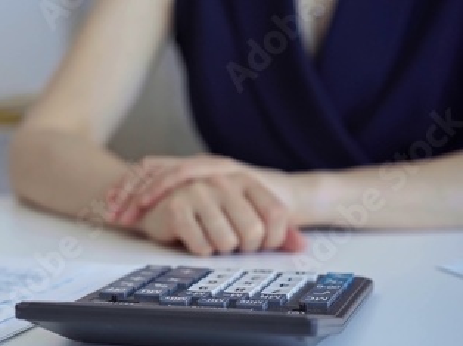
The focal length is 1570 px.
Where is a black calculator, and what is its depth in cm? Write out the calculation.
Pixel: (210, 309)
Endpoints: (18, 315), (360, 304)
Size in the image = sqrt((360 - 18)**2 + (315 - 304)**2) = 342 px
Actual size ~ 17.5 cm
Distance from the camera = focal length * actual size / size in the image = 1570 * 17.5 / 342 = 80.3 cm
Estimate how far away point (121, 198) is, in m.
1.147
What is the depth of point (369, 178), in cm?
116.2
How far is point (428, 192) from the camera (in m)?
1.147
